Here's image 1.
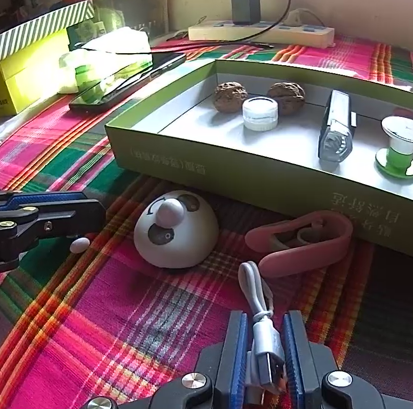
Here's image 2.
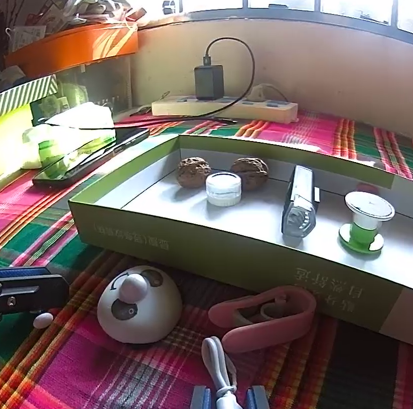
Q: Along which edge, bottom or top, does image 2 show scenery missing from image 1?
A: Top
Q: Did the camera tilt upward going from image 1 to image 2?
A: Yes
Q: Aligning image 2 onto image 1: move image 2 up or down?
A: Up
